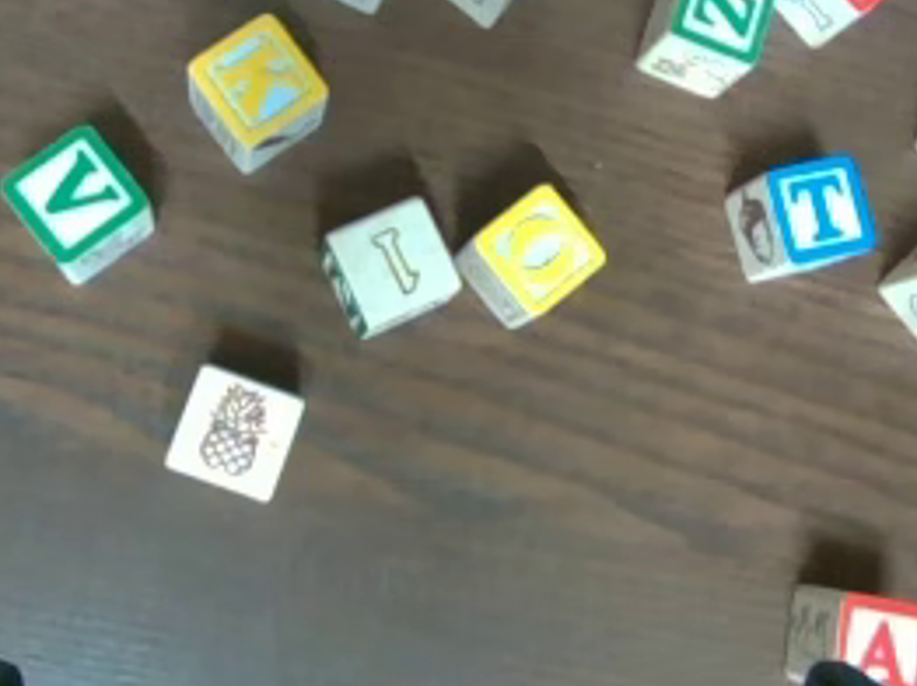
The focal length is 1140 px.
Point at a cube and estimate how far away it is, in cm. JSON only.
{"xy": [78, 201], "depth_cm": 31.2}
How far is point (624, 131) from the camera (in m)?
0.37
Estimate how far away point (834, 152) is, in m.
0.38
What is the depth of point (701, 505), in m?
0.36
